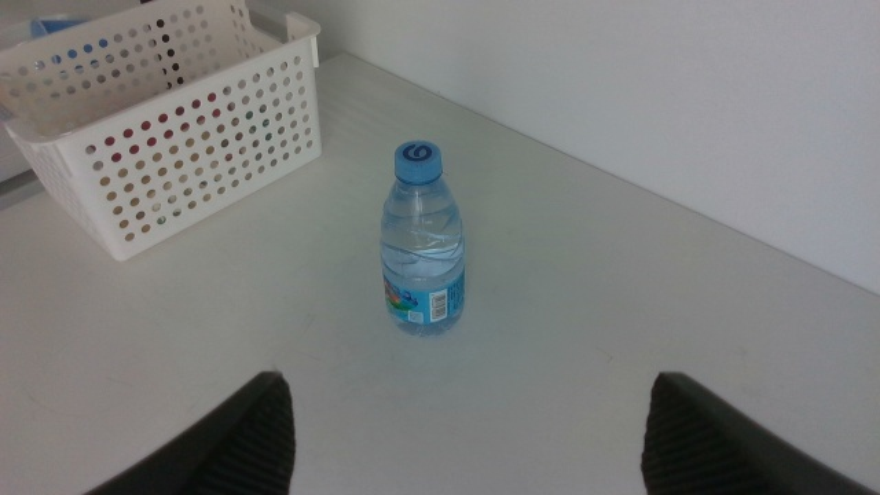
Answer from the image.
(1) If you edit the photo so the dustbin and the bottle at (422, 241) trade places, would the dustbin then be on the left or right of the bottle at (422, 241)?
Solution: right
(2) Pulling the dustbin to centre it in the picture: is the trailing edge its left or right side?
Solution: left
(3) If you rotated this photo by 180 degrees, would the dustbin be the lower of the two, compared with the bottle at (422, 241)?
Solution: yes
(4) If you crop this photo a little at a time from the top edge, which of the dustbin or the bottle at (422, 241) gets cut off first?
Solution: the dustbin
